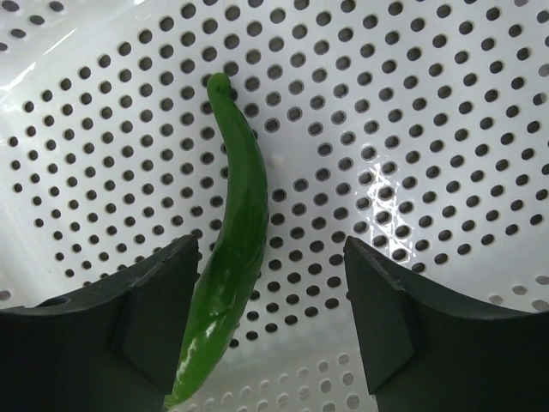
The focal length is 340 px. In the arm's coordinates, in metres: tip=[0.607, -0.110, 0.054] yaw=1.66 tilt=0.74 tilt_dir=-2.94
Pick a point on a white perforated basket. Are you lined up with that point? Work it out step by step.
White perforated basket: pixel (397, 113)
Spot straight below the gripper: (274, 233)
Gap right in the picture ~ 0.059 m
Gap up in the picture ~ 0.060 m
Picture right, in the arm's axes = (cos(yaw), sin(yaw)) = (cos(1.66), sin(1.66)) = (-0.089, 0.996)
Picture up, in the arm's axes = (-sin(yaw), cos(yaw)) = (-0.996, -0.089)
Move = gap right * picture right + gap up * picture up = 0.059 * (-0.089, 0.996) + 0.060 * (-0.996, -0.089) = (-0.065, 0.053) m
Goal = tip + move = (0.607, -0.110) + (-0.065, 0.053) = (0.542, -0.057) m
Length of the move = sqrt((-0.065)**2 + 0.053**2) = 0.084 m
Lined up (within 0.02 m)? 0.084 >= 0.02, so no
